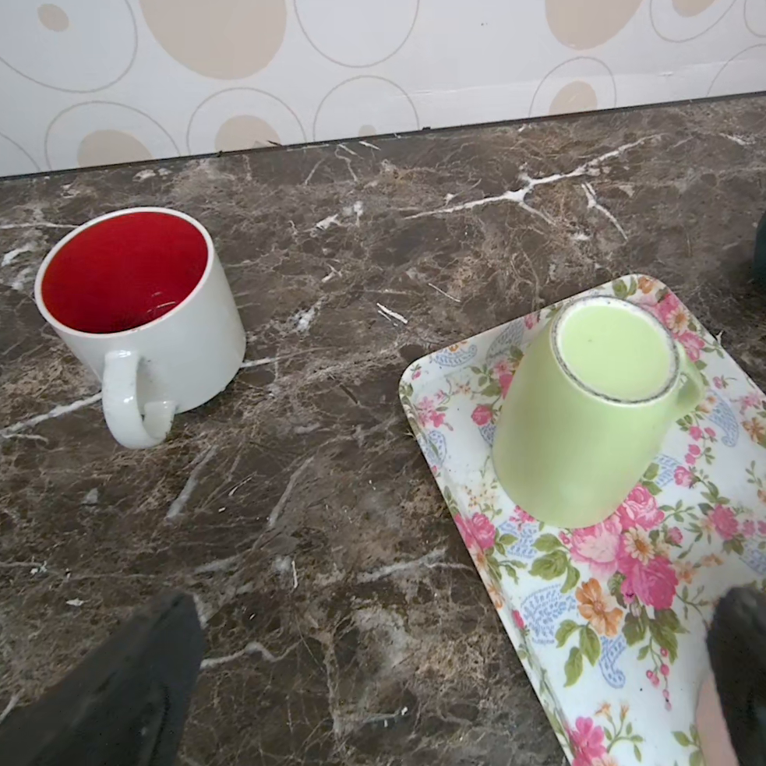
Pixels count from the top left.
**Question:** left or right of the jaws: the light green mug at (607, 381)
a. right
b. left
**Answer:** a

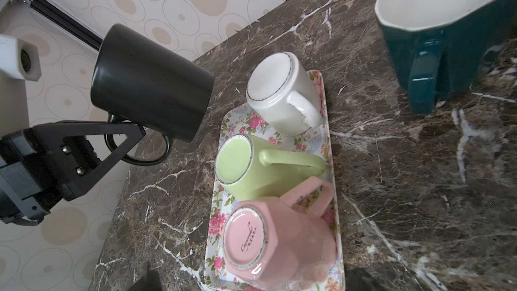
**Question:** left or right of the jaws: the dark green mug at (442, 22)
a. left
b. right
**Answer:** b

